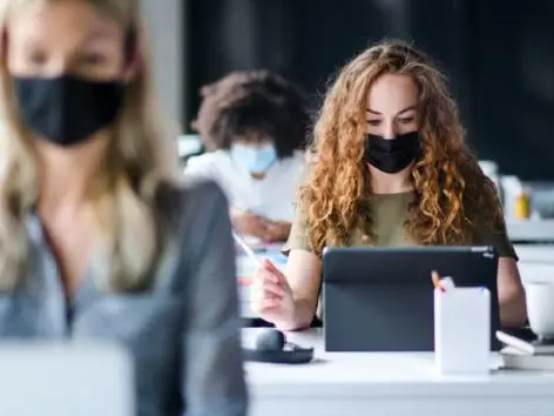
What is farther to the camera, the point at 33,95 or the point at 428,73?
the point at 428,73

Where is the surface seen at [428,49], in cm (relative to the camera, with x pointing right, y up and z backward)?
(98, 102, -874)

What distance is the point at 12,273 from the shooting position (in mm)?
1490

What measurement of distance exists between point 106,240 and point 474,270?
1.28 metres

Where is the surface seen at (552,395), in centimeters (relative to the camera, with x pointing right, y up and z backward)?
(49, -34, -243)

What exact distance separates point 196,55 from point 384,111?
566 cm

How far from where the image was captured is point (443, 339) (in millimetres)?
2494

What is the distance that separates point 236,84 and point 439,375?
3151 millimetres

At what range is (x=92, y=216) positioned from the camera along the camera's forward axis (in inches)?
59.7

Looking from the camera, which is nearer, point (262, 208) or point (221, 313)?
point (221, 313)

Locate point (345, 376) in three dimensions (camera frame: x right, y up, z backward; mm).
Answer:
(126, -309, -2488)

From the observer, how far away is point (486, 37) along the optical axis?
873cm

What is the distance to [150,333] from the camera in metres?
1.48

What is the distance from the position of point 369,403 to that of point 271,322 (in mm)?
747

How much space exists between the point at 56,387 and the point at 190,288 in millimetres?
374

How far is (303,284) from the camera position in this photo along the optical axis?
3.13 metres

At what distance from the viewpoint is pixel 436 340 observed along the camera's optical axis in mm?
2564

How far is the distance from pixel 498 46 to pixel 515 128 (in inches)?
21.3

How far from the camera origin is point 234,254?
1.54 metres

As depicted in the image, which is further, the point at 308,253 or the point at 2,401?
the point at 308,253

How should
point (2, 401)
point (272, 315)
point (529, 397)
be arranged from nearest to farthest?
point (2, 401) < point (529, 397) < point (272, 315)

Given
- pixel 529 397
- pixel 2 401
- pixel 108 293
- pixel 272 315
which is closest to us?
pixel 2 401

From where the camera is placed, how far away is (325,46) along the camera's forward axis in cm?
879
